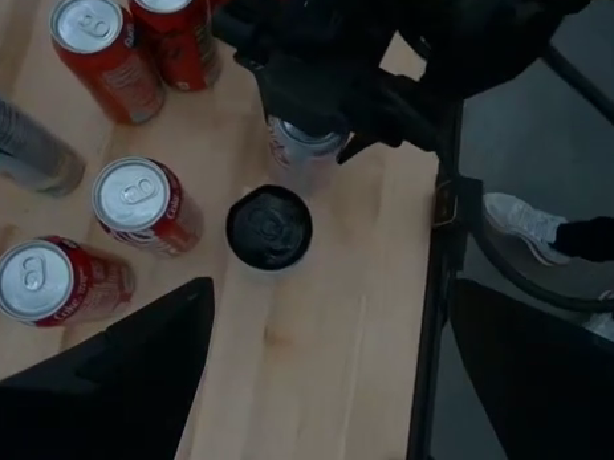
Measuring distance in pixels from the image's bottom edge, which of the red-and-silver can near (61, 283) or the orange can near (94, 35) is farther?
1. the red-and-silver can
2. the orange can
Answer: 2. the orange can
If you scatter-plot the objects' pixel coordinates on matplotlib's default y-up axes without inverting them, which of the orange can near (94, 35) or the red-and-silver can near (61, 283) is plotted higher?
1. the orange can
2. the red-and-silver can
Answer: 2. the red-and-silver can
